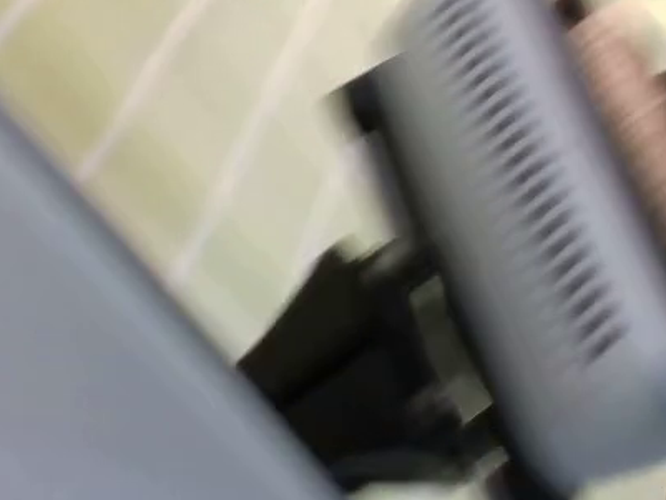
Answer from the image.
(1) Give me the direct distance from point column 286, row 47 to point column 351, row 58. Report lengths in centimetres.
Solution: Approx. 6 cm.
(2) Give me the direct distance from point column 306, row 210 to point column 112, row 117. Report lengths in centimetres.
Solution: Approx. 10 cm.
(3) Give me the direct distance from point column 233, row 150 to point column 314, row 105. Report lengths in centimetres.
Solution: Approx. 8 cm.
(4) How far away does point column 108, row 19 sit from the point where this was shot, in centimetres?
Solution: Approx. 41 cm.
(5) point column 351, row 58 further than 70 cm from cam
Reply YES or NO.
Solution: NO.
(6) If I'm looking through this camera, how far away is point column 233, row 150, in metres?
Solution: Approx. 0.44 m.
